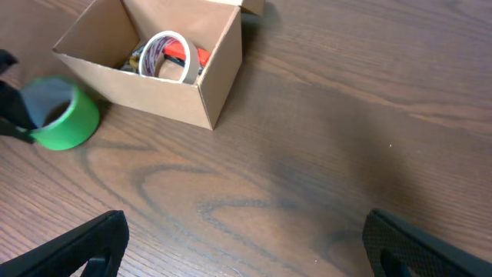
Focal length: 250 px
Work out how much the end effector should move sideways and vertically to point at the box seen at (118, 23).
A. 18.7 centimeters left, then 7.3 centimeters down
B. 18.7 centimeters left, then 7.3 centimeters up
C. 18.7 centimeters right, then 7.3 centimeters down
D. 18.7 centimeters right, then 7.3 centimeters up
B.
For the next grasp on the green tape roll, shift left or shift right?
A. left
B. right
A.
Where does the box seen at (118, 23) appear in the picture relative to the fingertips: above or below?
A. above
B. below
A.
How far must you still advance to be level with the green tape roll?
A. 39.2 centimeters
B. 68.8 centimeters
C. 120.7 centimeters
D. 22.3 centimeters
D.
